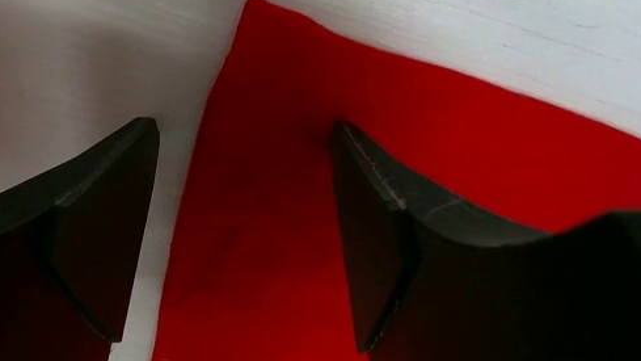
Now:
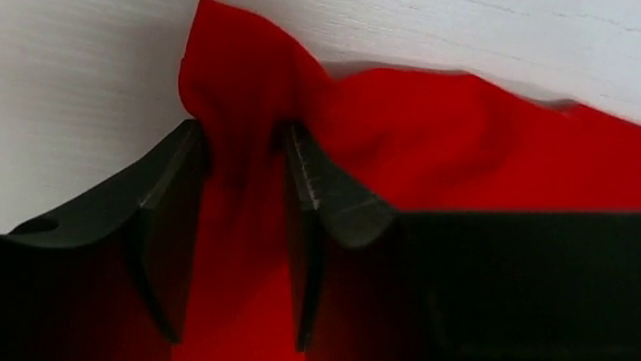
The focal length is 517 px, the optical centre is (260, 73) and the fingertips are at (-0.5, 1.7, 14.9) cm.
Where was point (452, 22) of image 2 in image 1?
[544, 63]
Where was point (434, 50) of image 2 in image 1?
[523, 87]
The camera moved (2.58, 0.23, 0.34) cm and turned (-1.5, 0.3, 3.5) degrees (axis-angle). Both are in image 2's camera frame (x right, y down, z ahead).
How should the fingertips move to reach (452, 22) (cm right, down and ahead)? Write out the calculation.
Same point in image 1: (544, 63)
Lens distortion: small
Corrected for the turn = (544, 63) rotated by (1.5, -0.3, -3.5) degrees = (539, 32)
Shift in x = 539 - 452 = 87 px
Pixels from centre = 539 - 260 = 279 px
Depth = (focal length * move right - pixels from centre * move ahead) / shift = (517 * 2.58 - 279 * 0.34) / 87 = (1333.86 - 94.86) / 87 = 1239 / 87 = 14.2 cm
Right of the camera = (x - centre x) * depth / focal length = (452 - 260) * 14.2 / 517 = 5.3 cm
Down from the camera = (y - centre y) * depth / focal length = (22 - 73) * 14.2 / 517 = -1.4 cm
From the fingertips = (right, down, depth) - fingertips = (5.3, -1.4, 14.2) - (-0.5, 1.7, 14.9) = (5.8, -3.1, -0.7) cm
Between the fingers? no
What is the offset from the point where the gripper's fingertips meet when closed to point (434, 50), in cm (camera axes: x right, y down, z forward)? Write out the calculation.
Same point in image 1: (523, 87)
Lens distortion: small
Corrected for the turn = (523, 87) rotated by (1.5, -0.3, -3.5) degrees = (520, 57)
Shift in x = 520 - 434 = 86 px
Pixels from centre = 520 - 260 = 260 px
Depth = (focal length * move right - pixels from centre * move ahead) / shift = (517 * 2.58 - 260 * 0.34) / 86 = (1333.86 - 88.4) / 86 = 1245.46 / 86 = 14.5 cm
Right of the camera = (x - centre x) * depth / focal length = (434 - 260) * 14.5 / 517 = 4.9 cm
Down from the camera = (y - centre y) * depth / focal length = (50 - 73) * 14.5 / 517 = -0.6 cm
From the fingertips = (right, down, depth) - fingertips = (4.9, -0.6, 14.5) - (-0.5, 1.7, 14.9) = (5.4, -2.3, -0.4) cm
Between the fingers? no
